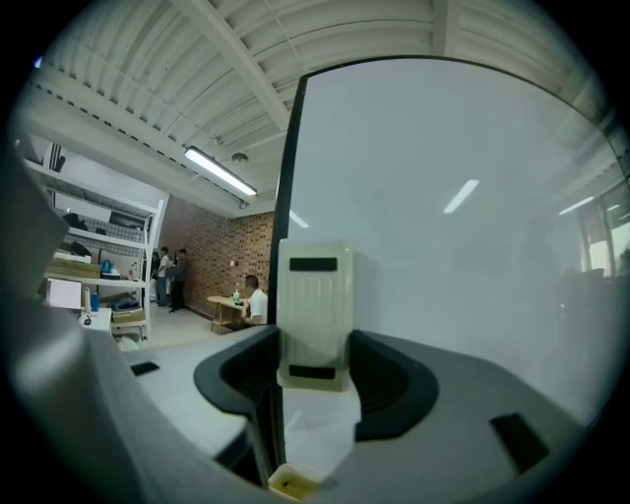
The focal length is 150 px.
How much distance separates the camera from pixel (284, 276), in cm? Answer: approx. 9.8 cm
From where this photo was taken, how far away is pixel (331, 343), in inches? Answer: approx. 3.6 in
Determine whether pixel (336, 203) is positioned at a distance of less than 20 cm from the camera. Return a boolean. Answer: true
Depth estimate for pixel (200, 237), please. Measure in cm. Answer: approx. 374.5 cm
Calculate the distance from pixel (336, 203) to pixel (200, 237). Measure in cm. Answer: approx. 487.3 cm
